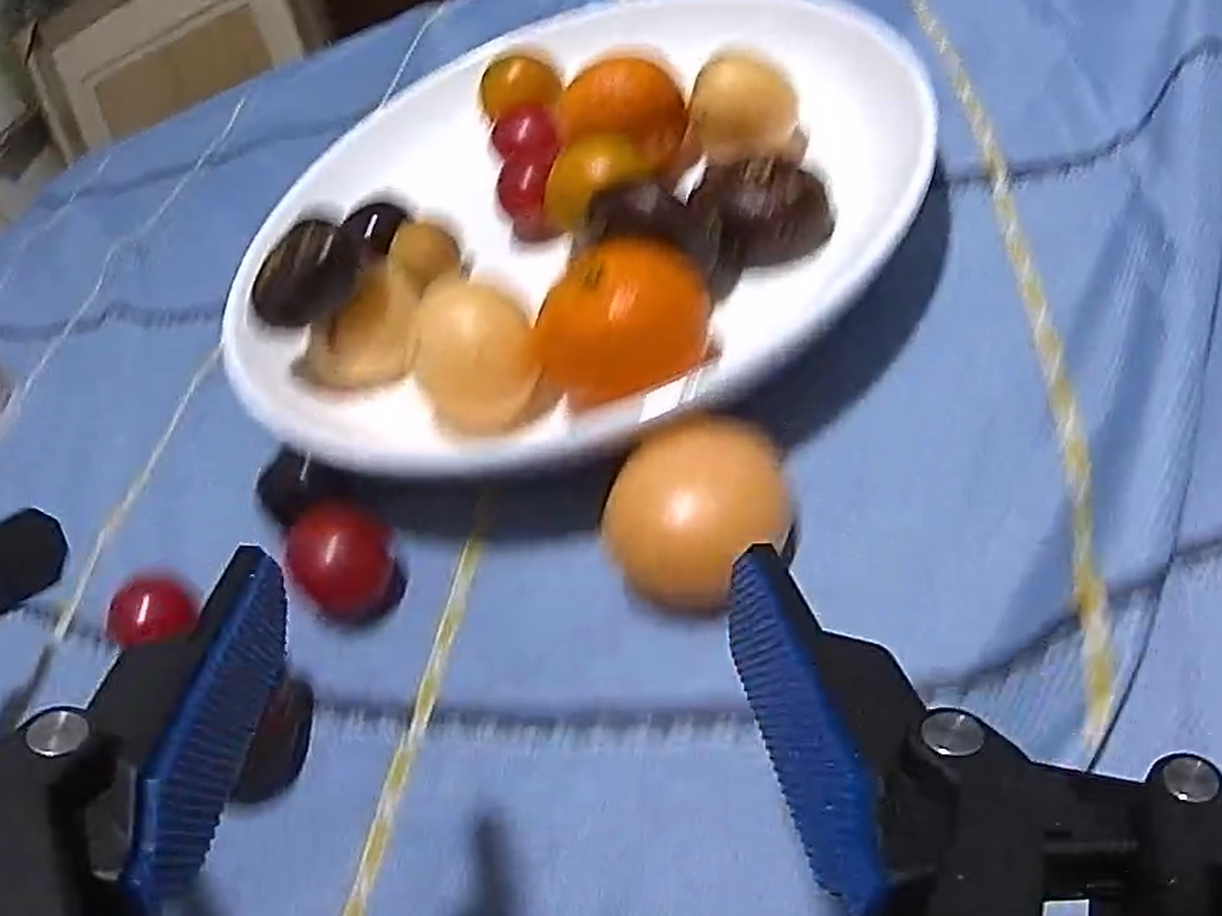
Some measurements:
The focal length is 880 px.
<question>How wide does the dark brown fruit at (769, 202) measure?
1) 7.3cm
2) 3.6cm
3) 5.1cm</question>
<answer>2)</answer>
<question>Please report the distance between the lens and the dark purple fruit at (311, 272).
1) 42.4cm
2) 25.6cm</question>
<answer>2)</answer>
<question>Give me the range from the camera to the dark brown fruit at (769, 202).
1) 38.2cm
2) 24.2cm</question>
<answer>2)</answer>
